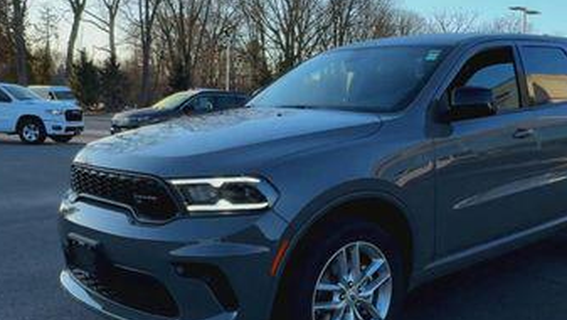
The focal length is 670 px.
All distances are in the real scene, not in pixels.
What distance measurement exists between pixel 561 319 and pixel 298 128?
7.43 feet

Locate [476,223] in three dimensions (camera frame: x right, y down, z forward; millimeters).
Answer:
(1263, 409, 4245)

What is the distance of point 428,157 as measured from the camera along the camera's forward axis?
3.86 meters

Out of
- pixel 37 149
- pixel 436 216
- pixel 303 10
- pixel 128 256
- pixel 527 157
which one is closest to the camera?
pixel 128 256

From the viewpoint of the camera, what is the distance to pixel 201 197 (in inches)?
125

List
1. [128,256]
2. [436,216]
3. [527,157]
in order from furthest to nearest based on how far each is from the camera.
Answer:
1. [527,157]
2. [436,216]
3. [128,256]

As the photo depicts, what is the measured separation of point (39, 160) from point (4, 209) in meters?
7.13

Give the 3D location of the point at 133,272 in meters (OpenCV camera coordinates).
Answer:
(-0.72, 0.54, 3.30)

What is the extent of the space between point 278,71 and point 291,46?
8.86ft

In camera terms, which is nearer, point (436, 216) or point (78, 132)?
point (436, 216)

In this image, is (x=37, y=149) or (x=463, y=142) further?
(x=37, y=149)

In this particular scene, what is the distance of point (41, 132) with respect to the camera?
68.8 feet

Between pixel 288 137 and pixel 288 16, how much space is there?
5070cm

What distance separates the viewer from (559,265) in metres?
5.65

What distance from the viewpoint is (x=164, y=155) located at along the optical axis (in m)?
3.33

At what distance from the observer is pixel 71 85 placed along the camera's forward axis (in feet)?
174

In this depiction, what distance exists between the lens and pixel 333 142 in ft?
11.4

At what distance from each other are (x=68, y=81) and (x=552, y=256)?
51.4 m

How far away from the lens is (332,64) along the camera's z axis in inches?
198

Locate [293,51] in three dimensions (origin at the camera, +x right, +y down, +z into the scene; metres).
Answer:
(0.89, -8.57, 53.85)

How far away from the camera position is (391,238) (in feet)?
12.1

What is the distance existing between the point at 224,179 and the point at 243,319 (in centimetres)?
66

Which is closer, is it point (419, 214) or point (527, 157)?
point (419, 214)
